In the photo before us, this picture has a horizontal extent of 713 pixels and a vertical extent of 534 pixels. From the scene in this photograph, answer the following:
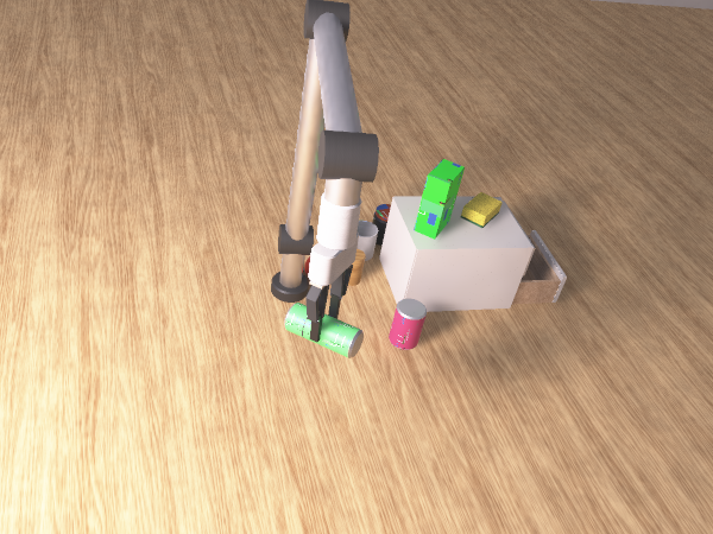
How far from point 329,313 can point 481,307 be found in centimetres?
74.9

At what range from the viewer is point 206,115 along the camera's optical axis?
247.8 cm

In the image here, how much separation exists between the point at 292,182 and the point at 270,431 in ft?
1.792

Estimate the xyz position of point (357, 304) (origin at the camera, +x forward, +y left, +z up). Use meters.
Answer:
(1.836, -0.001, -0.097)

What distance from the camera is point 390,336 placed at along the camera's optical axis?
1738 mm

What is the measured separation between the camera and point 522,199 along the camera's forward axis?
2.370 m

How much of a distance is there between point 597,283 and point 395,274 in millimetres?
639

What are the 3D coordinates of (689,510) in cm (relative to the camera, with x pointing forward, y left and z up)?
(149.1, -70.5, -51.7)

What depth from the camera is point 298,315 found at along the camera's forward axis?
1.227m

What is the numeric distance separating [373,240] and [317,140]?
497 millimetres

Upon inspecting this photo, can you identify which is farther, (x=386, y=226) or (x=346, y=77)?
(x=386, y=226)

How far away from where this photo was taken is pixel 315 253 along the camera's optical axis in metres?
1.096

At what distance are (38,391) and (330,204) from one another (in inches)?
32.27

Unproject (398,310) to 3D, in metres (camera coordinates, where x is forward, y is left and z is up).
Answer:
(1.679, -0.100, -0.103)

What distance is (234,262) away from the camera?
6.200ft

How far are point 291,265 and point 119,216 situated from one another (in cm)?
55.7

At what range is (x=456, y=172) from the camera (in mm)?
1693

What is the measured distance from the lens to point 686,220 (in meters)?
2.437

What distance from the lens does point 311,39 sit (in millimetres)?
1361
